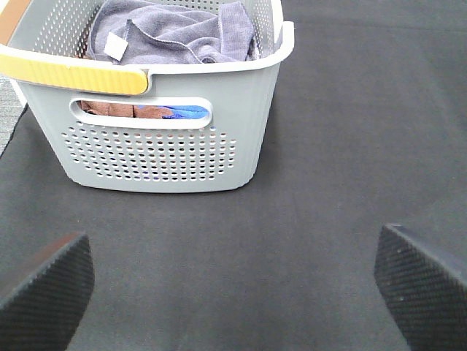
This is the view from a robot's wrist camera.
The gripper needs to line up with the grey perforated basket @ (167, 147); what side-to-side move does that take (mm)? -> Left 59 mm
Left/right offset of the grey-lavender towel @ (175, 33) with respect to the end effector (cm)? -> Left 7.1 cm
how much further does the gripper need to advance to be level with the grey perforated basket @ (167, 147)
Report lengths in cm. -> Roughly 23.0 cm
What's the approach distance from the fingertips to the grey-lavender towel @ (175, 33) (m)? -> Roughly 0.420 m
